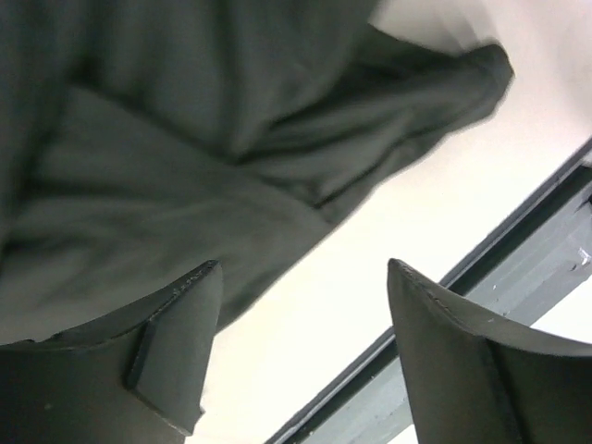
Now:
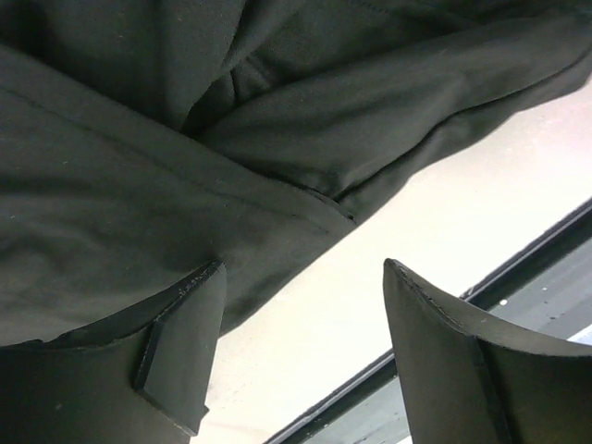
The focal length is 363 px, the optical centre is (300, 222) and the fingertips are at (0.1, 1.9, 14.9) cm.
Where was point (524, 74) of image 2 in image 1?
[451, 107]
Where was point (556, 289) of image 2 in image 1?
[504, 287]
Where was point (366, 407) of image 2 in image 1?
[348, 411]
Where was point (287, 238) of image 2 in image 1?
[279, 238]
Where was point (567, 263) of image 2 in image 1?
[511, 262]
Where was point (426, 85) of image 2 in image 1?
[386, 116]
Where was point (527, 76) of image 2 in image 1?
[453, 109]
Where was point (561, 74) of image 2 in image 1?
[474, 107]
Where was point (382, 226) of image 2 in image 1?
[354, 229]
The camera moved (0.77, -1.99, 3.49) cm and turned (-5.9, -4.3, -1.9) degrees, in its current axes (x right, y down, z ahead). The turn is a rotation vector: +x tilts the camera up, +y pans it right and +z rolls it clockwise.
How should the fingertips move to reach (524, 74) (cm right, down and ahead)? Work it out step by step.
In image 1: (451, 107)
Lens distortion: small
With the camera's turn undone = (451, 107) rotated by (5.9, 4.3, 1.9) degrees = (496, 65)
Shift in x = 496 - 524 = -28 px
Pixels from centre = 496 - 300 = 196 px
Depth = (focal length · move right - pixels from centre · move ahead) / shift = (363 · 0.77 - 196 · 3.49) / (-28) = (279.51 - 684.04) / (-28) = -404.53 / (-28) = 14.4 cm
Right of the camera ≈ 9.0 cm
Down from the camera ≈ -6.0 cm
Offset = (right, down, depth) - fingertips = (9.0, -6.0, 14.4) - (0.1, 1.9, 14.9) = (8.9, -7.9, -0.5) cm
Between the fingers? no
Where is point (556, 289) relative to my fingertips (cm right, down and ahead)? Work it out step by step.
In image 1: (504, 287)
Lens distortion: small
With the camera's turn undone = (504, 287) rotated by (5.9, 4.3, 1.9) degrees = (536, 258)
Shift in y = 258 - 289 = -31 px
Pixels from centre = 258 - 222 = 36 px
Depth = (focal length · move down - pixels from centre · move ahead) / shift = (363 · (-1.99) - 36 · 3.49) / (-31) = (-722.37 - 125.64) / (-31) = -848.01 / (-31) = 27.4 cm
Right of the camera ≈ 19.6 cm
Down from the camera ≈ 5.2 cm
Offset = (right, down, depth) - fingertips = (19.6, 5.2, 27.4) - (0.1, 1.9, 14.9) = (19.5, 3.3, 12.5) cm
Between the fingers? no
